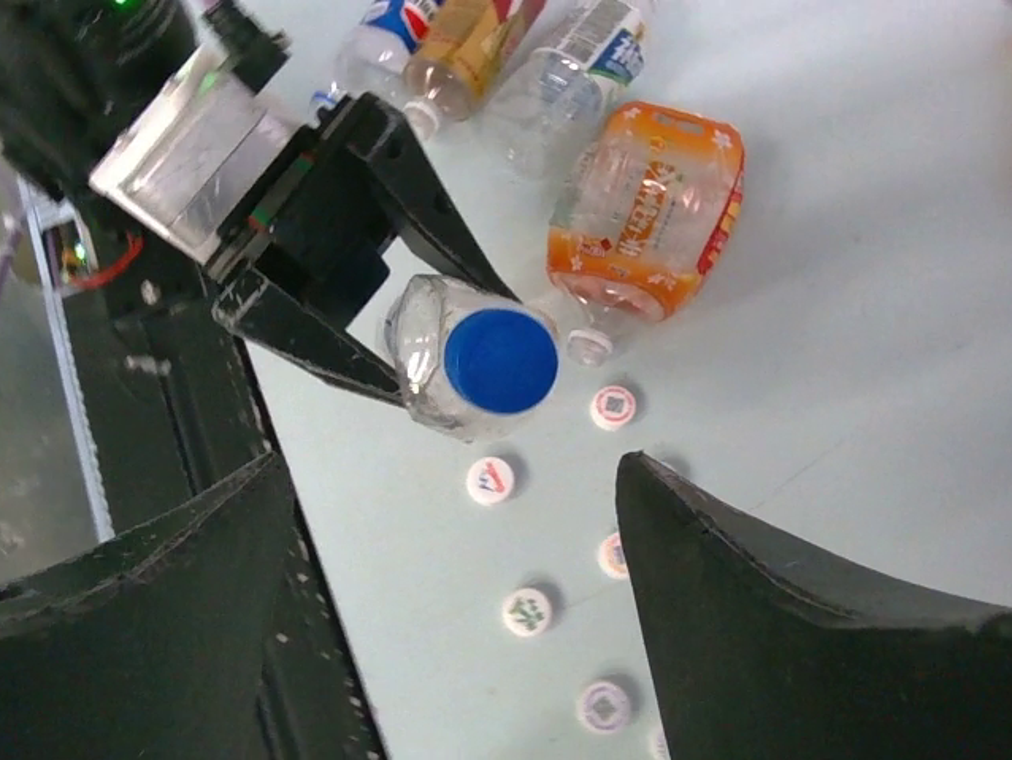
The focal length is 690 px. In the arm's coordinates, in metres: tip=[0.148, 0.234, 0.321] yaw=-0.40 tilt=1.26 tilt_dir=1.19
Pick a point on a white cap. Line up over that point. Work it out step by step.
White cap: pixel (605, 702)
Where the gripper would land: (496, 586)
Offset right in the image: about 0.063 m
Offset up in the image: about -0.068 m
Image right, in the arm's axes = (cos(yaw), sin(yaw)) = (cos(-0.40), sin(-0.40)) = (0.921, -0.389)
Image up, in the arm's axes = (-sin(yaw), cos(yaw)) = (0.389, 0.921)
Move = offset right * image right + offset up * image up = 0.063 * (0.921, -0.389) + (-0.068) * (0.389, 0.921) = (0.032, -0.087) m
Target = tip + move = (0.148, 0.234) + (0.032, -0.087) = (0.180, 0.147) m
Length of the move = sqrt(0.032^2 + (-0.087)^2) = 0.093 m
Lined up before the move (within 0.02 m)? 0.093 >= 0.02, so no
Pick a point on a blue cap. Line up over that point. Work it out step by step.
Blue cap: pixel (502, 360)
Where the gripper would land: (496, 586)
Offset right in the image: about 0.012 m
Offset up in the image: about 0.036 m
Image right, in the arm's axes = (cos(yaw), sin(yaw)) = (cos(-0.40), sin(-0.40)) = (0.921, -0.389)
Image up, in the arm's axes = (-sin(yaw), cos(yaw)) = (0.389, 0.921)
Move = offset right * image right + offset up * image up = 0.012 * (0.921, -0.389) + 0.036 * (0.389, 0.921) = (0.025, 0.028) m
Target = tip + move = (0.148, 0.234) + (0.025, 0.028) = (0.173, 0.262) m
Length of the move = sqrt(0.025^2 + 0.028^2) = 0.038 m
Lined up before the move (within 0.02 m)? 0.038 >= 0.02, so no
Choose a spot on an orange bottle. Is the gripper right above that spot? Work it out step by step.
Orange bottle: pixel (652, 197)
Where the gripper would land: (496, 586)
Offset right in the image: about 0.120 m
Offset up in the image: about 0.256 m
Image right, in the arm's axes = (cos(yaw), sin(yaw)) = (cos(-0.40), sin(-0.40)) = (0.921, -0.389)
Image up, in the arm's axes = (-sin(yaw), cos(yaw)) = (0.389, 0.921)
Move = offset right * image right + offset up * image up = 0.120 * (0.921, -0.389) + 0.256 * (0.389, 0.921) = (0.210, 0.189) m
Target = tip + move = (0.148, 0.234) + (0.210, 0.189) = (0.358, 0.423) m
Length of the move = sqrt(0.210^2 + 0.189^2) = 0.283 m
Lined up (within 0.02 m)? 0.283 >= 0.02, so no
